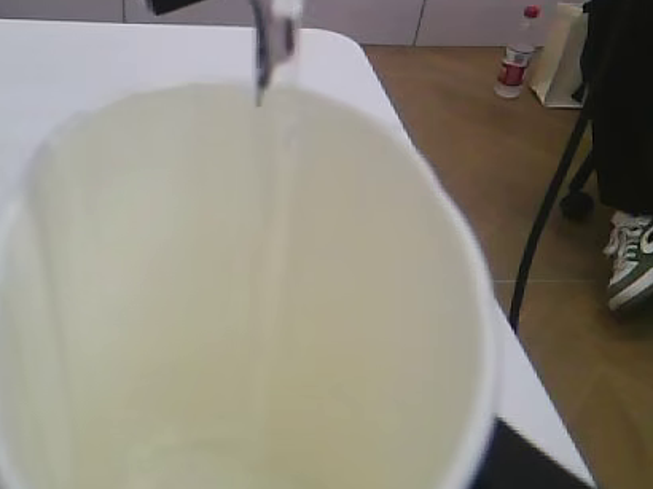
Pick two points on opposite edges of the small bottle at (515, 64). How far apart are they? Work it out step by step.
Physical size: about 26.0 cm
Edges: (505, 98), (533, 6)
Size in the image = sqrt((533 - 505)^2 + (98 - 6)^2) = 96 px
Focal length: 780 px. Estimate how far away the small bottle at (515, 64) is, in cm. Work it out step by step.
Distance from the camera = focal length * physical size / size in the image = 780 * 26.0 / 96 = 211.2 cm
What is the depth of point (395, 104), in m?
2.032
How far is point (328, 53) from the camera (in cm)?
48.2
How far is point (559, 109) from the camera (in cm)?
207.4
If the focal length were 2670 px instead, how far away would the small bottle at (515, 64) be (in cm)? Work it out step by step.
Distance from the camera = focal length * physical size / size in the image = 2670 * 26.0 / 96 = 723.1 cm
